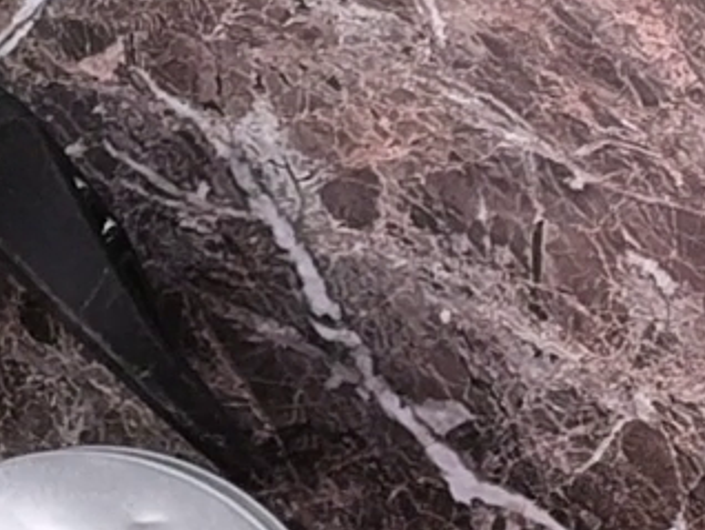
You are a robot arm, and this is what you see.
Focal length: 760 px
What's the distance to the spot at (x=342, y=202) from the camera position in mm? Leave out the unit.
195
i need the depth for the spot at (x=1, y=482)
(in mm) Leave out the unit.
106
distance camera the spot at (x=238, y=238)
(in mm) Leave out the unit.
191
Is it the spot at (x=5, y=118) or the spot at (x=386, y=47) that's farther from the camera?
spot at (x=386, y=47)
